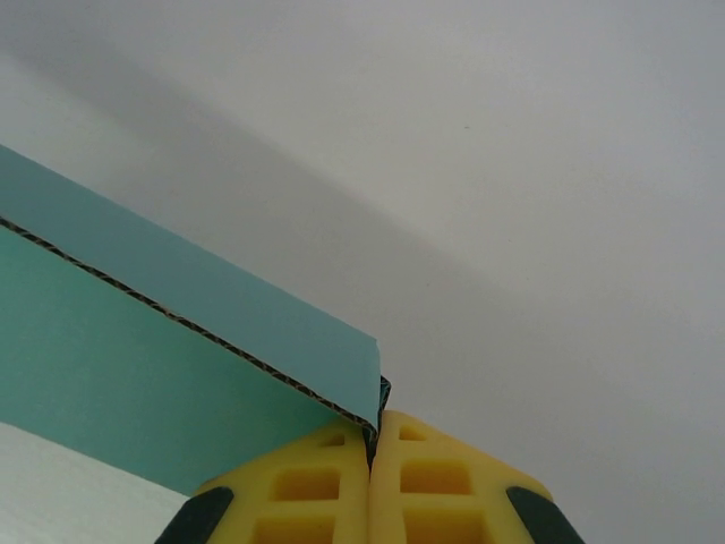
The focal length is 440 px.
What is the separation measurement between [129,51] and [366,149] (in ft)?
0.434

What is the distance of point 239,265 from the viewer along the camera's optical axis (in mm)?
213

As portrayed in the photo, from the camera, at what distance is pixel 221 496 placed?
0.201 ft

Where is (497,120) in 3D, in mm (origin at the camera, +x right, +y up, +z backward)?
(82, 93, -271)

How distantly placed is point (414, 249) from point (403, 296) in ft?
0.086

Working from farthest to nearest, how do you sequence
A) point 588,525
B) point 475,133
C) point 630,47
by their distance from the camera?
point 630,47 → point 475,133 → point 588,525

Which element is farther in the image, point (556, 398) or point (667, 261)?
point (667, 261)

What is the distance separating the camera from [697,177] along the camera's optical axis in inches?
11.79

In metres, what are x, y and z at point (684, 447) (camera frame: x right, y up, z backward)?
(0.180, -0.099, -0.246)

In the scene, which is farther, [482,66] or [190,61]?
[482,66]

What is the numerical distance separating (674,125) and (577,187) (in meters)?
0.104

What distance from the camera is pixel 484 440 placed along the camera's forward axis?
0.221m

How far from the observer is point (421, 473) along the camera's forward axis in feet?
0.235

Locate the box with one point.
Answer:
(125, 385)

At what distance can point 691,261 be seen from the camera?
0.919 feet

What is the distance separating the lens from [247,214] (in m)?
0.220

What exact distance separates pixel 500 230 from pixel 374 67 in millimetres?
121

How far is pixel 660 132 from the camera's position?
0.302 metres
